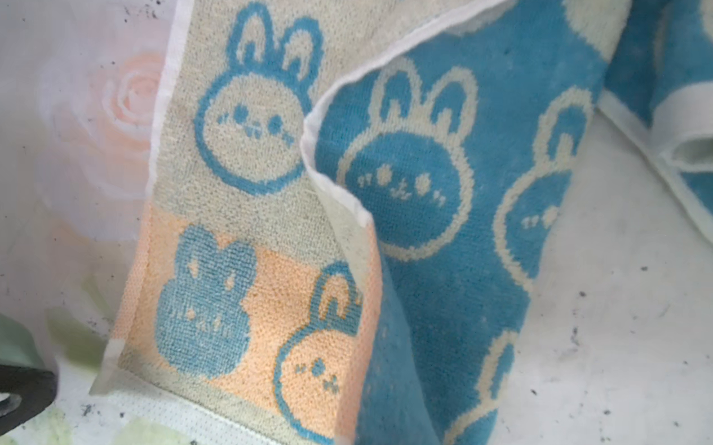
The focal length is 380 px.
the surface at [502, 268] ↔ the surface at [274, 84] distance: 0.111 m
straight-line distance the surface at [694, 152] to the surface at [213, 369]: 0.190 m
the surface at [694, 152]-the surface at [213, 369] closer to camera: the surface at [694, 152]
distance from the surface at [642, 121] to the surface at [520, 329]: 0.081 m
